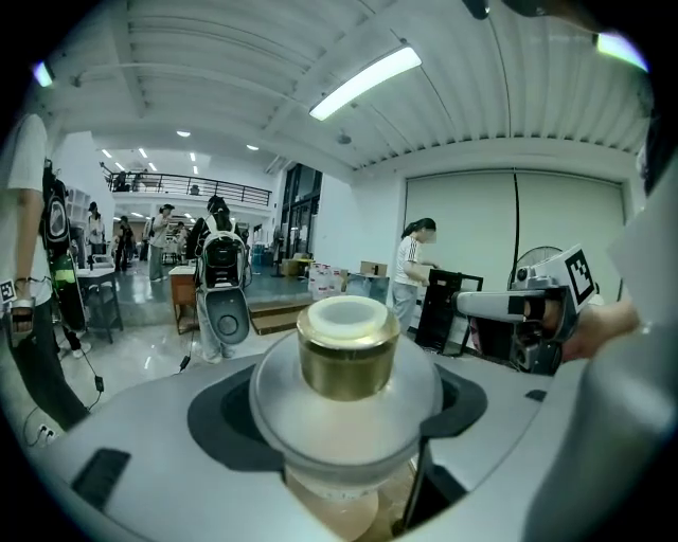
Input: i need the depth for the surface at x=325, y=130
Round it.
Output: 192 cm
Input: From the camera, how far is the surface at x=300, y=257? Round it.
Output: 449 cm
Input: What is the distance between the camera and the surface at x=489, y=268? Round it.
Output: 172 cm
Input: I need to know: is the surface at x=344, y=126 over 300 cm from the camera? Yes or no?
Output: no
